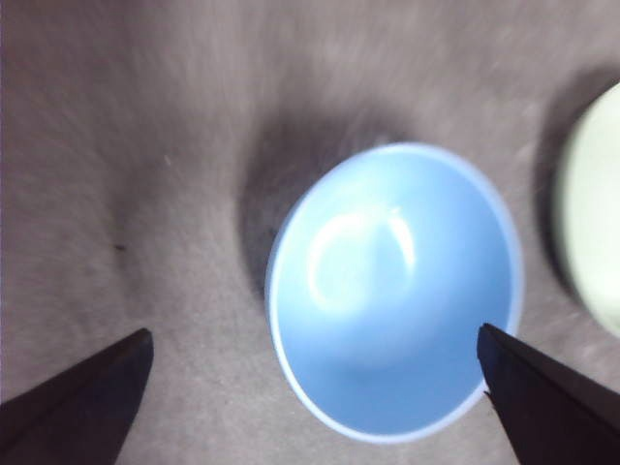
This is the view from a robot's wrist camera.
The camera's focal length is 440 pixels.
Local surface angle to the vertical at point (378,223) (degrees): 53°
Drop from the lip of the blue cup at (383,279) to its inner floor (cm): 5 centimetres
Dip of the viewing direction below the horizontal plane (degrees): 68°
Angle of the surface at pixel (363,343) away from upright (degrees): 67°
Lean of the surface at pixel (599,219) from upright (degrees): 86°
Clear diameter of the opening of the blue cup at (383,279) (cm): 13 centimetres
